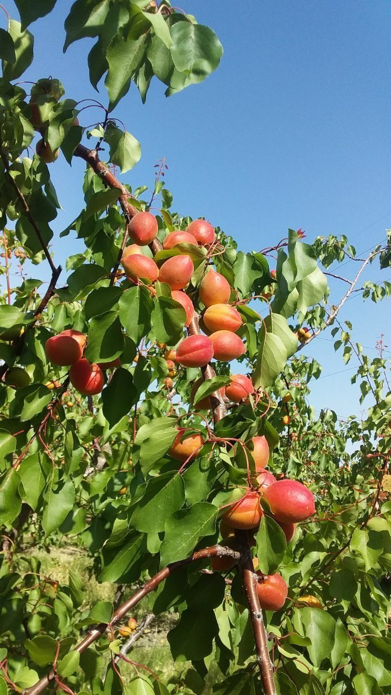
Prompt: What's the actual width across the red-blushed apricot at (289, 501)?
a. 45 mm
b. 73 mm
Response: a

Prompt: Estimate the distance from the camera to the red-blushed apricot at (289, 501).
a. 560 mm
b. 1140 mm
c. 275 mm
Response: a

Prompt: How long is the green leaf at (123, 64) from one end to the other?
a. 35 mm
b. 77 mm
c. 168 mm
d. 365 mm
Response: b

Prompt: I want to know how far the green leaf at (123, 64) is from the camera.
a. 52 mm
b. 239 mm
c. 112 mm
d. 511 mm
Response: d

